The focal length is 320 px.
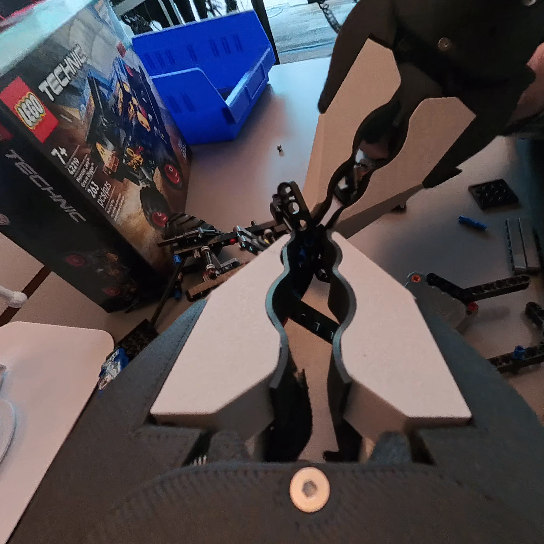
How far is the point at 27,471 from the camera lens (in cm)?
25.8

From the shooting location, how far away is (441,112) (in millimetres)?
140

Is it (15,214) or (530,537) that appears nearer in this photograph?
(530,537)

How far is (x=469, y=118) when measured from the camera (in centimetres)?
13.8

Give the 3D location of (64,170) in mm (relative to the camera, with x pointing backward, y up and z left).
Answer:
(-230, 67, 133)

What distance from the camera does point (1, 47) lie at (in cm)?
25.8

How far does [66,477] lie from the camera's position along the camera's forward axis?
6.0 cm

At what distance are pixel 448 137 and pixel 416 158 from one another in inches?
0.70

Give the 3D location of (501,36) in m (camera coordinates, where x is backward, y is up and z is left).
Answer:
(-0.130, 0.107, -0.105)

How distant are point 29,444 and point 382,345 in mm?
308

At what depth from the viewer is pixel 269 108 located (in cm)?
51.1

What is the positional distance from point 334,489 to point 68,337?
0.346 meters

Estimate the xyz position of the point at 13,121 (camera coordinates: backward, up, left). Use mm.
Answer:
(-203, 86, 144)

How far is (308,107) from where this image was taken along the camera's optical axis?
1.565ft

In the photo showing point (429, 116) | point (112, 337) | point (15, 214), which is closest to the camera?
point (429, 116)

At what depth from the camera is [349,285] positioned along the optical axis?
9.6cm

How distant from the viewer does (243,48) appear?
548mm

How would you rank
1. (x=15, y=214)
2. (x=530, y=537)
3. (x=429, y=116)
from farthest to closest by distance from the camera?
(x=15, y=214) > (x=429, y=116) > (x=530, y=537)

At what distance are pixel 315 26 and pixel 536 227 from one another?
340.2 cm

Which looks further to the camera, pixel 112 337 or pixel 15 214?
pixel 112 337

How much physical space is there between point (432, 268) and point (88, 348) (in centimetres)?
31.2

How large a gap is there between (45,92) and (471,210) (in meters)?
0.340
